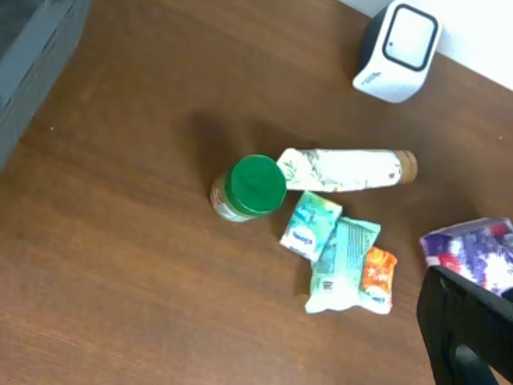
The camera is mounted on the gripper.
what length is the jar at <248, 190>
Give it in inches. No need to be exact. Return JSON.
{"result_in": 4}
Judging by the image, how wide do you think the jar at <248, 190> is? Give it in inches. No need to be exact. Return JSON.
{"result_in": 2}
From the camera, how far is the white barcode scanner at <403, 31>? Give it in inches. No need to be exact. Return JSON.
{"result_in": 25}
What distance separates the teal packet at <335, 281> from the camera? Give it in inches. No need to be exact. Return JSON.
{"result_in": 21}
